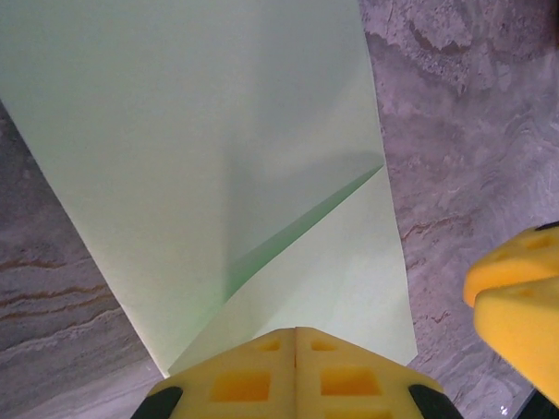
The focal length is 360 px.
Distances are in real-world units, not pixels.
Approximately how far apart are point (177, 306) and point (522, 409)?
31.3 cm

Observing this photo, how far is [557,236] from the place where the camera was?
0.423 feet

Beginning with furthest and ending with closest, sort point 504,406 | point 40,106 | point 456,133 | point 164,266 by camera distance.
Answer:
point 504,406
point 456,133
point 164,266
point 40,106

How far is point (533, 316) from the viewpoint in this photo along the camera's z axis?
0.321ft

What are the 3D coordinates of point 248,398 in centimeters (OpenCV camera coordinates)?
(-0.6, 3.8, 7.2)

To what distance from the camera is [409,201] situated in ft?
0.477

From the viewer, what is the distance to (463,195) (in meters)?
0.167

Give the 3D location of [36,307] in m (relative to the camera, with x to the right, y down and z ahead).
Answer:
(-0.053, 0.021, 0.079)

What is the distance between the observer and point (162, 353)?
9.7 cm

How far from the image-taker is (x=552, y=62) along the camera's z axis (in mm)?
192

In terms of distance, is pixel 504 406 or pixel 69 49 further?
pixel 504 406

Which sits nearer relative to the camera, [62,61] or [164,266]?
[62,61]

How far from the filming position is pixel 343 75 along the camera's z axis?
0.114 m

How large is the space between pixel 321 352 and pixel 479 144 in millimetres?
138

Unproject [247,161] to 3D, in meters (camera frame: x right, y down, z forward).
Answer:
(-0.009, -0.013, 0.101)

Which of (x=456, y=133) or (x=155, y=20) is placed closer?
(x=155, y=20)

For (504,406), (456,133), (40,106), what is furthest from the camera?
(504,406)

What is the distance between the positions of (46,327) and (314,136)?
0.281 feet

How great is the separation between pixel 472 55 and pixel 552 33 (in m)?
0.076

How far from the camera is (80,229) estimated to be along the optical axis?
8.1 centimetres

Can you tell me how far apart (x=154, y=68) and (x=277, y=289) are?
72 mm

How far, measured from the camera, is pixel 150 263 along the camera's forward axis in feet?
0.300
